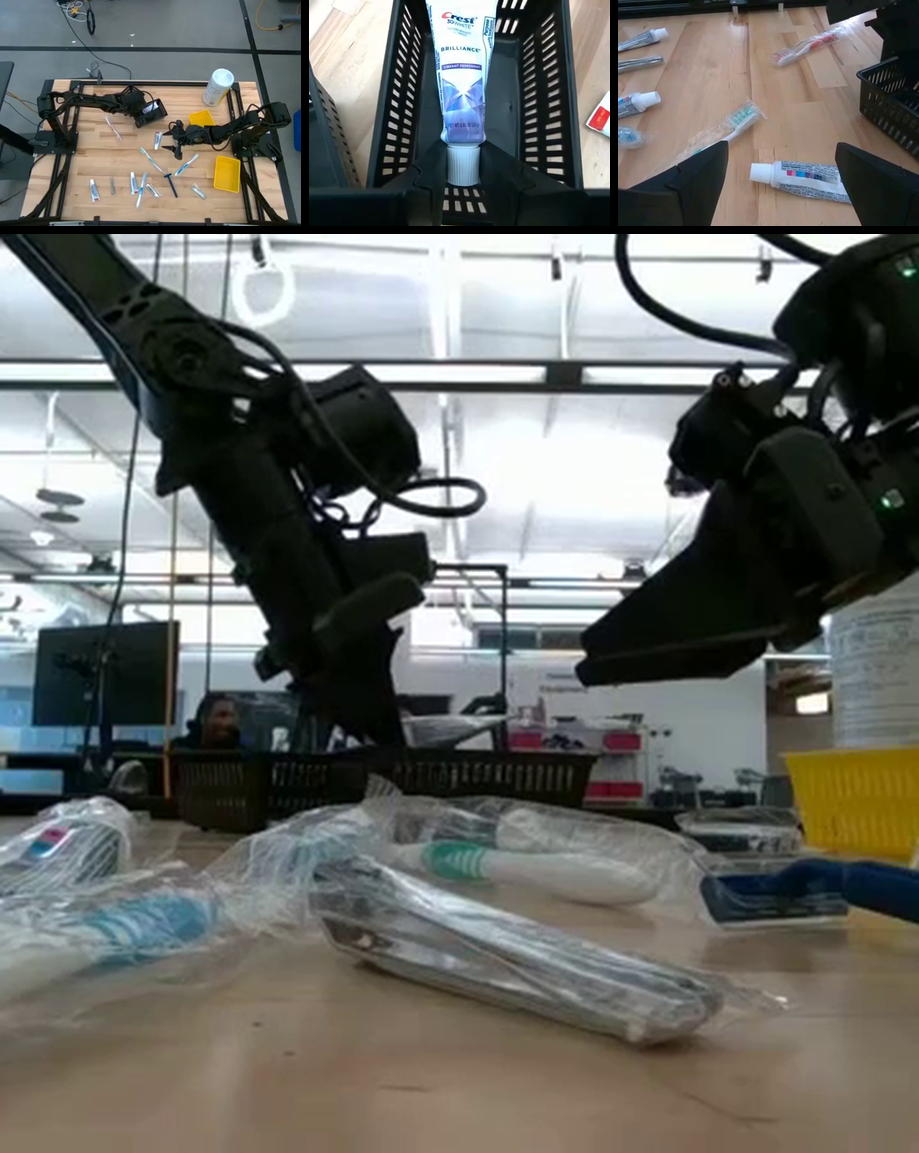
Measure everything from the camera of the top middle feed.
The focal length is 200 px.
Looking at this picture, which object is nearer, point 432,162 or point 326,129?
point 432,162

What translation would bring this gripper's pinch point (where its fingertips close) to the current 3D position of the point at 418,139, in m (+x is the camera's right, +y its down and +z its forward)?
(-0.035, 0.001, 0.050)

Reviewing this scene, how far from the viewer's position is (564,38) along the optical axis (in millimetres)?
126

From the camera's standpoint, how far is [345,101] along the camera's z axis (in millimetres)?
164

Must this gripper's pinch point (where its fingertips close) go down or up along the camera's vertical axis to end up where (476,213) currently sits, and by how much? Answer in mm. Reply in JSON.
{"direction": "down", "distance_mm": 40}

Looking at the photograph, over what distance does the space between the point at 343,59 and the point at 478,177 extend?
15.6 centimetres

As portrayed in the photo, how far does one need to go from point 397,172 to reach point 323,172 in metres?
0.068

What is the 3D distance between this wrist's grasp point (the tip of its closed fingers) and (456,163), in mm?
18

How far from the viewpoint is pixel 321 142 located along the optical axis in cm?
15.4

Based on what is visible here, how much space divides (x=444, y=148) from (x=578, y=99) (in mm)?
141

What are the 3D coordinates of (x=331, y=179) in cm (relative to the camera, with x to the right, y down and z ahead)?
(-9.9, 5.1, 14.9)

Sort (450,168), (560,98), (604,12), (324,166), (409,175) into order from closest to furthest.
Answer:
(409,175)
(450,168)
(560,98)
(324,166)
(604,12)

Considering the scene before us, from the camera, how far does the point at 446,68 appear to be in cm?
9.2

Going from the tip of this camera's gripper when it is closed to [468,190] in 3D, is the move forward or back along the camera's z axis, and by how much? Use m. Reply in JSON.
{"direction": "forward", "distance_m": 0.041}

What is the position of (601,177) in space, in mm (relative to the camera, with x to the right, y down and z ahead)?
(110, 51, 165)

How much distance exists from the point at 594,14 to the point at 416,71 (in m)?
0.177

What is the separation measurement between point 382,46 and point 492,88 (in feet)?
0.344

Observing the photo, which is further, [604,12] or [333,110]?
[604,12]

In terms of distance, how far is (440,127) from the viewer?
16.4cm

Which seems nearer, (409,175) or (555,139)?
(409,175)

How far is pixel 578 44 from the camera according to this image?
0.193 meters

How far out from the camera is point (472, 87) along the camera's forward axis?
9.2cm

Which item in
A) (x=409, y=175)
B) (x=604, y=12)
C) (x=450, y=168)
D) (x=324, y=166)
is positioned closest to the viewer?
(x=409, y=175)

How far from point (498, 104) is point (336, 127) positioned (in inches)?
4.86

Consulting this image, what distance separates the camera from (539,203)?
51mm

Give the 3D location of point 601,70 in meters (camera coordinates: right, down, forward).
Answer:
(0.124, -0.038, 0.188)

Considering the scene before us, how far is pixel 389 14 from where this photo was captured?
0.187 m
